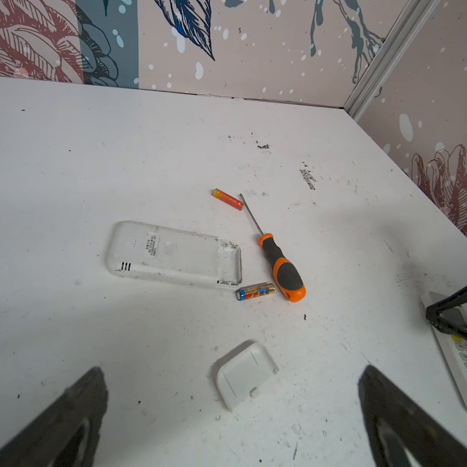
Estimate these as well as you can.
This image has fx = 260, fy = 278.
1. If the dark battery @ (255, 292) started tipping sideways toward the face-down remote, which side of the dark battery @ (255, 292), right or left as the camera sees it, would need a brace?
left
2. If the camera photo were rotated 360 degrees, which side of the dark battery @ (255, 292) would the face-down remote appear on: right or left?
left
